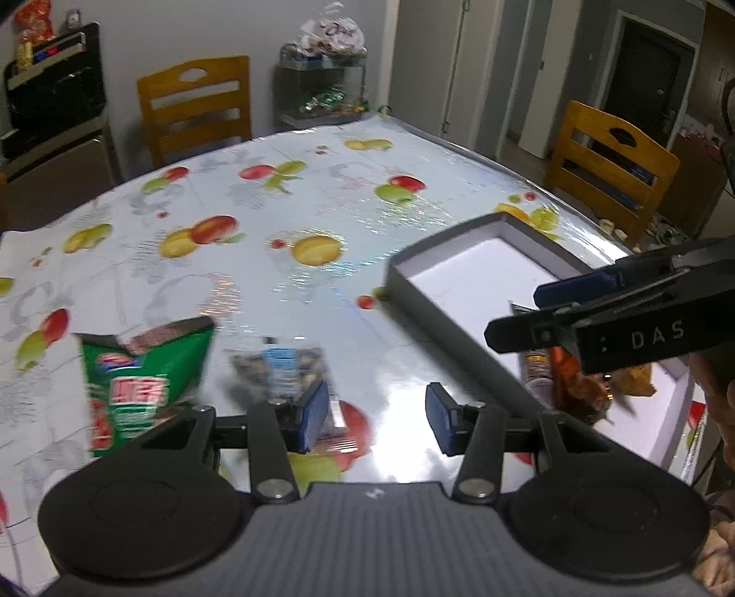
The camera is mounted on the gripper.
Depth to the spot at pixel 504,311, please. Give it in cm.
31 cm
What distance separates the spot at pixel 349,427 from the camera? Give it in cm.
23 cm
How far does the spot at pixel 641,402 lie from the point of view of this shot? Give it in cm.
24 cm
